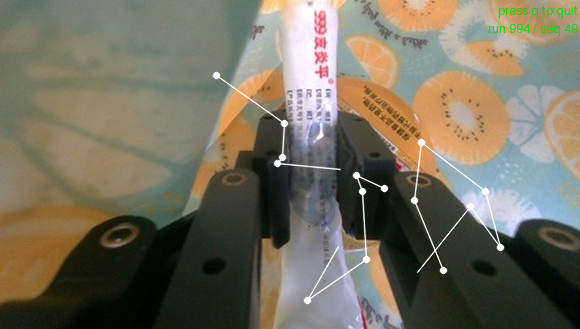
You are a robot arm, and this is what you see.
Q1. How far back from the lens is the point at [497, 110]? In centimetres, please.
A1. 14.8 centimeters

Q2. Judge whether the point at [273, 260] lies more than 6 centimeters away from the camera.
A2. yes

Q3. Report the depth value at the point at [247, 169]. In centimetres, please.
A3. 8.5 centimeters

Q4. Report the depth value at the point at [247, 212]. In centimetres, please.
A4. 6.6 centimeters

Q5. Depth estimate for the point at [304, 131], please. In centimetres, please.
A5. 9.6 centimeters

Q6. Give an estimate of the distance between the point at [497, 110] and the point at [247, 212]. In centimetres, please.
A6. 14.4 centimeters

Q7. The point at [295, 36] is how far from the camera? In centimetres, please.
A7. 8.8 centimeters

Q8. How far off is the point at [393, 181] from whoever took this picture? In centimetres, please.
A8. 8.0 centimeters

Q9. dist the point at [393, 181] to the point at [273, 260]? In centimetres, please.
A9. 6.6 centimeters

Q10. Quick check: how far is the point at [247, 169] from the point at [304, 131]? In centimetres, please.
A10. 2.4 centimeters

